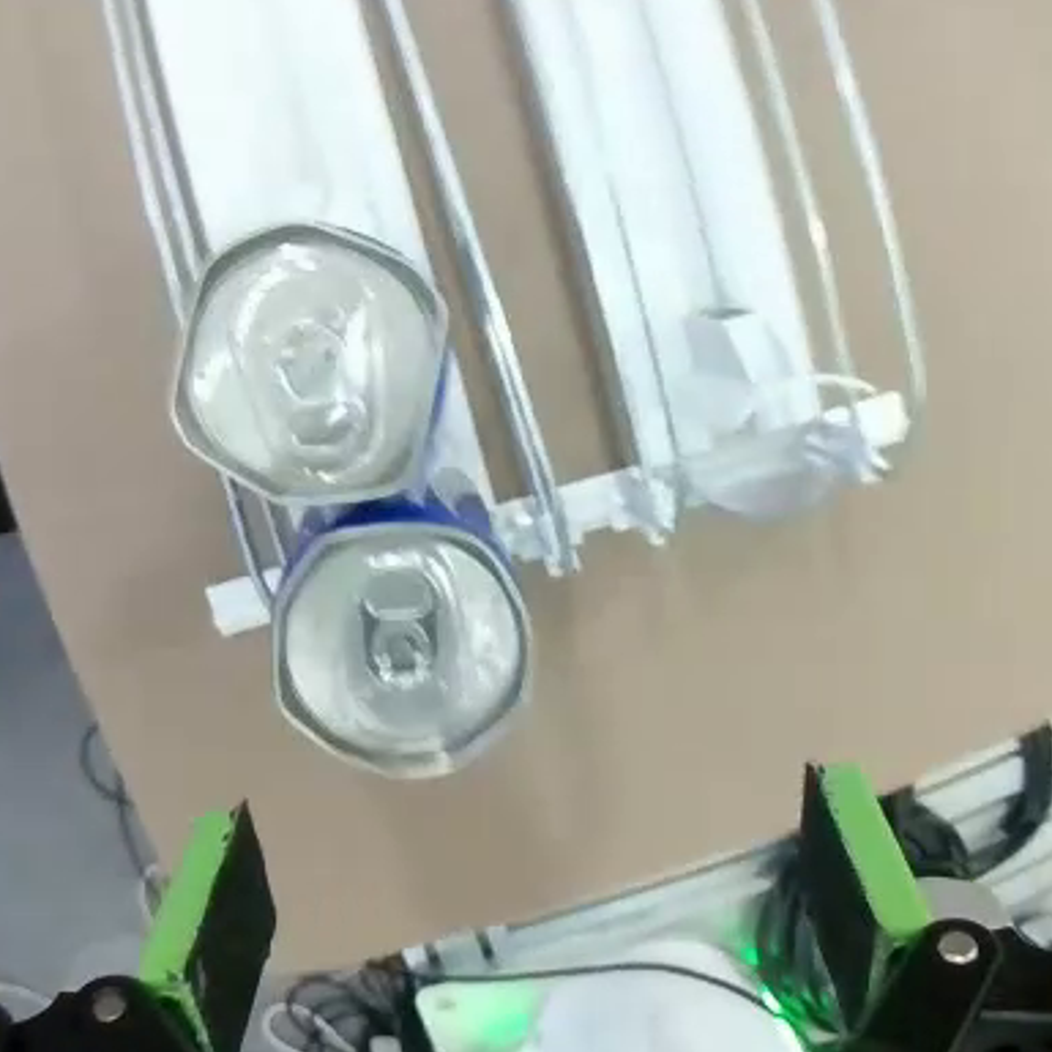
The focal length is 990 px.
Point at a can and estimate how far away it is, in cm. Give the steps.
Location: (310, 372)
Endpoints: (284, 504), (339, 231)
Span in the image = √((339 - 284)² + (504 - 231)²) = 278 px
Real span ≈ 5.0 cm
Depth = focal length × real span / span in the image = 990 × 5.0 / 278 = 17.8 cm
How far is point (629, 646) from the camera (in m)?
0.346
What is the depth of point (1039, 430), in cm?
34.6
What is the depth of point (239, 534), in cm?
31.7
